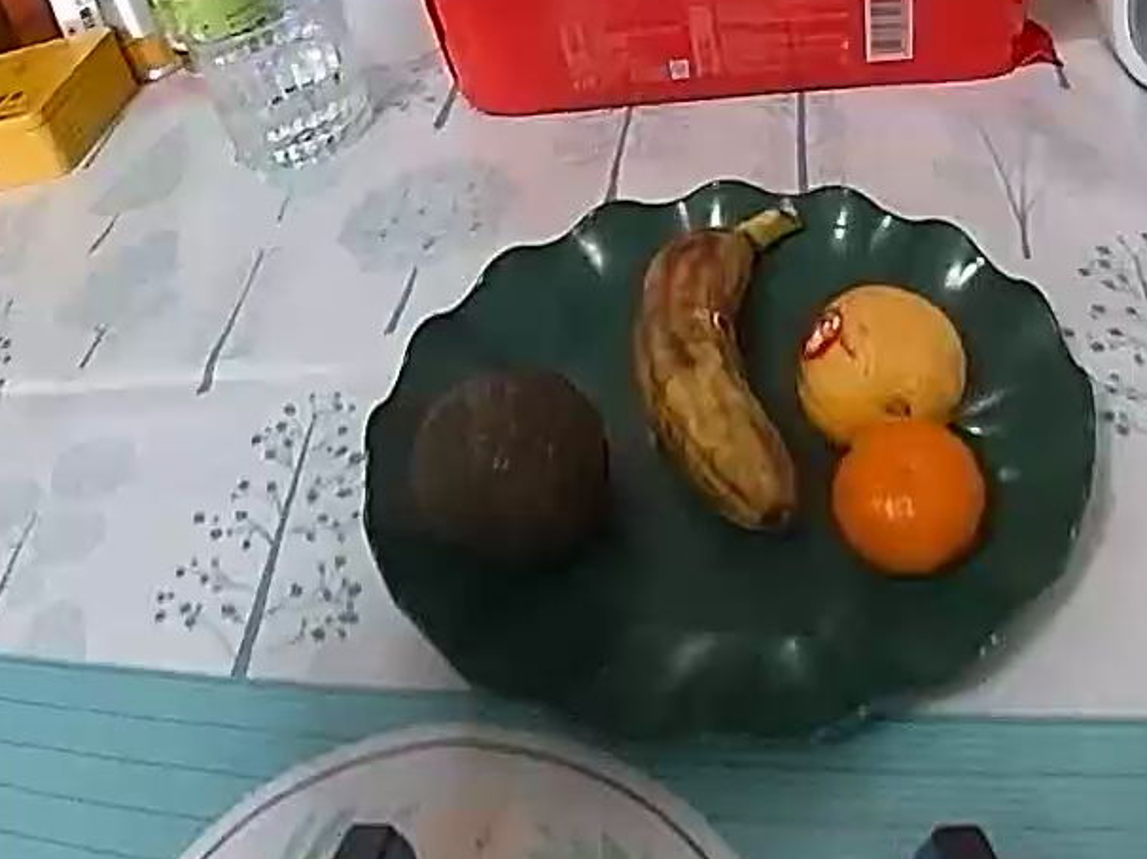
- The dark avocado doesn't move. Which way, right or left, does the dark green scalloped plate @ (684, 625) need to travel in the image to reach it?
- left
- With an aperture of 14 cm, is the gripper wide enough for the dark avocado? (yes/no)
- yes
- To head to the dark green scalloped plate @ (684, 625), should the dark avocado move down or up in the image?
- down
